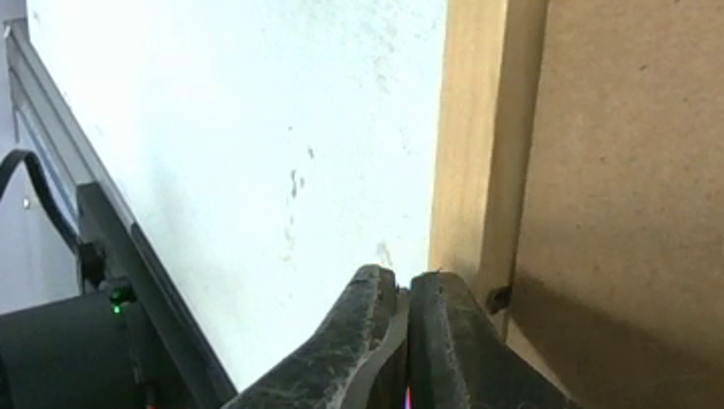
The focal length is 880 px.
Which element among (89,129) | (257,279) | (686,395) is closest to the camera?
(686,395)

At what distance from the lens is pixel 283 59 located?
0.236m

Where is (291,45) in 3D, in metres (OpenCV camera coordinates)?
(-0.018, -0.042, 0.229)

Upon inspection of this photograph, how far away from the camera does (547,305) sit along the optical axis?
0.155m

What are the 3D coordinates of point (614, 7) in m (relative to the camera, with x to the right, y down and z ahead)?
(0.038, -0.029, 0.127)

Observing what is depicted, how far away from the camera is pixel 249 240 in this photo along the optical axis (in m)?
0.286

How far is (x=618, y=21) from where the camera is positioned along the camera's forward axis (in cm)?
12.7

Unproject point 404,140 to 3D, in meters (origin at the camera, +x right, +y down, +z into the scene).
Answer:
(0.010, -0.014, 0.189)

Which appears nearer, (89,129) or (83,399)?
(83,399)

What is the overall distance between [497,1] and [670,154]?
0.037 metres

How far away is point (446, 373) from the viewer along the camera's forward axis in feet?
0.319

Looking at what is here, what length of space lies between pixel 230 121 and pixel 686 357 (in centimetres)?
18.2

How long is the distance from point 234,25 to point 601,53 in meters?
0.153

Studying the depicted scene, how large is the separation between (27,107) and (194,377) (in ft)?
1.011

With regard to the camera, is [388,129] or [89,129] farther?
[89,129]

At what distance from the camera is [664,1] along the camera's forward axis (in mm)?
119

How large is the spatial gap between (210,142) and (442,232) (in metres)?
0.154

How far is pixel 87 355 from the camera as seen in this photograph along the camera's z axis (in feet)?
1.212

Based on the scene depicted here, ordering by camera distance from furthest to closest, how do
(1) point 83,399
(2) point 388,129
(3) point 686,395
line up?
(1) point 83,399
(2) point 388,129
(3) point 686,395

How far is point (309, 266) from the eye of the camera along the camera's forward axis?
0.246 metres

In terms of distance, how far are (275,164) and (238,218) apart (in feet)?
0.139

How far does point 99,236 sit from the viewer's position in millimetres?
427
